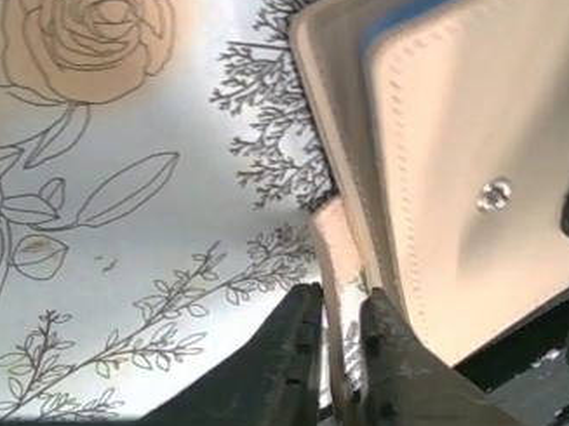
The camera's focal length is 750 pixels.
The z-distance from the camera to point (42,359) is 0.14 meters.
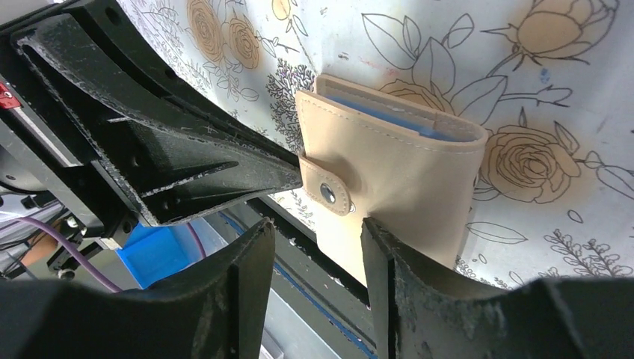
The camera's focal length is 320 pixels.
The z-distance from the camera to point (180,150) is 0.15 meters.
